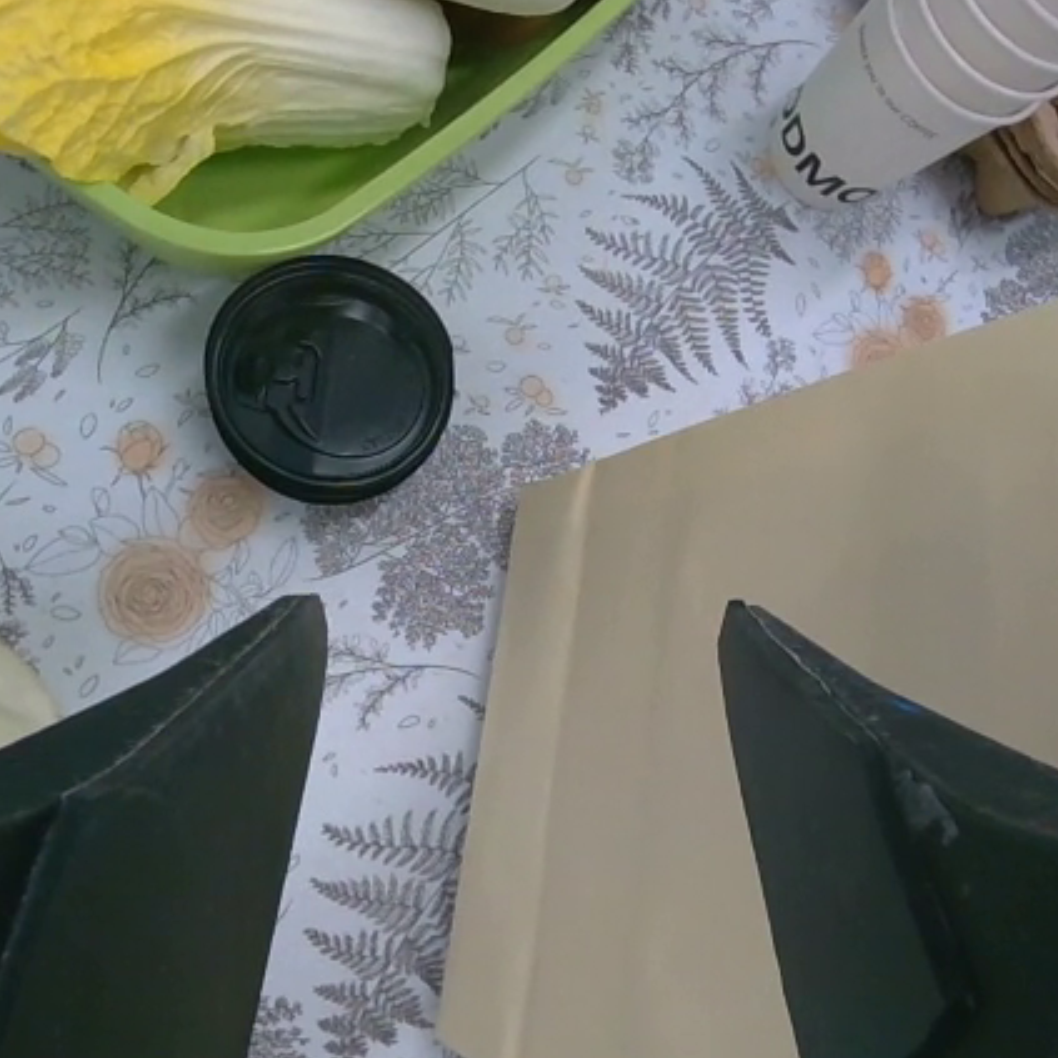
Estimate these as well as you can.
[request] Which way in the image would the black lid need to slide to cover the pale cabbage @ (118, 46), right or left?
[reply] left
[request] Taking min over x of the image's centre point and the pale cabbage, which would be picked, the centre or the object?
[reply] the object
[request] If this image loads line by line from the top down, which of the pale cabbage or the black lid appears on screen first?
[reply] the pale cabbage
[request] Starting from the middle of the photo, should the arm slide left or right to avoid the green plastic tray @ (253, 208)?
[reply] right
